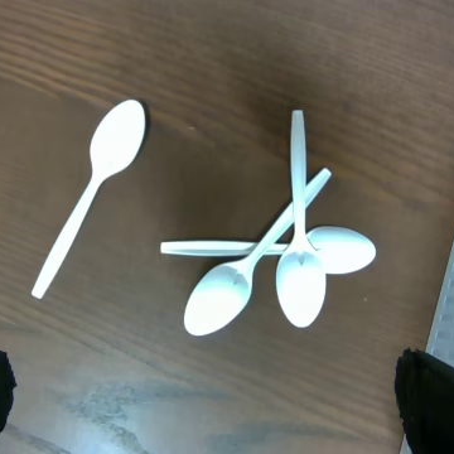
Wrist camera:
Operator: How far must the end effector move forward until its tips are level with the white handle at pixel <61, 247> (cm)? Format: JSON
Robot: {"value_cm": 20.6}
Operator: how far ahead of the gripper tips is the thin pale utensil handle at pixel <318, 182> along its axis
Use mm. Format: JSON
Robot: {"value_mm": 242}
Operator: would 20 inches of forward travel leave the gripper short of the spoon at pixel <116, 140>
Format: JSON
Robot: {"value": false}
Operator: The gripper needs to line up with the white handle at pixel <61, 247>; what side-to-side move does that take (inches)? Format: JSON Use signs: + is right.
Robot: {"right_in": -4.2}
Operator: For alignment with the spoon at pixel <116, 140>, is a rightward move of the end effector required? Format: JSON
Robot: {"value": false}
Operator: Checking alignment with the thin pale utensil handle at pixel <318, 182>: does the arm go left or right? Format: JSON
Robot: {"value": "right"}
